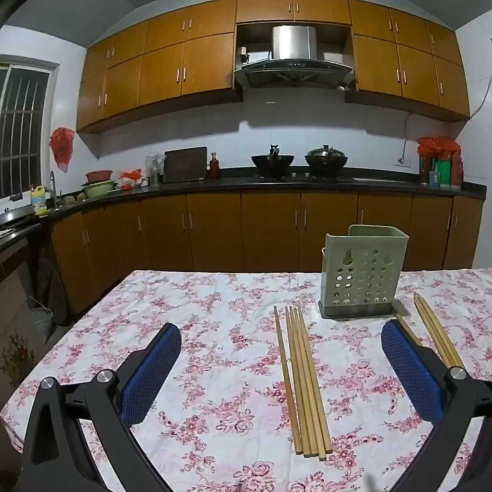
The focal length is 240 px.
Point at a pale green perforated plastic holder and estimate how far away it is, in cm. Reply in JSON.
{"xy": [361, 265], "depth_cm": 35.8}
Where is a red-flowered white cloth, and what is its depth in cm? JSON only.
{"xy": [215, 431], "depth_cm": 19.3}
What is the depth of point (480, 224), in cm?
153.2
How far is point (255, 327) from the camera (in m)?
0.37
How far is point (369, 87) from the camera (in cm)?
141.0
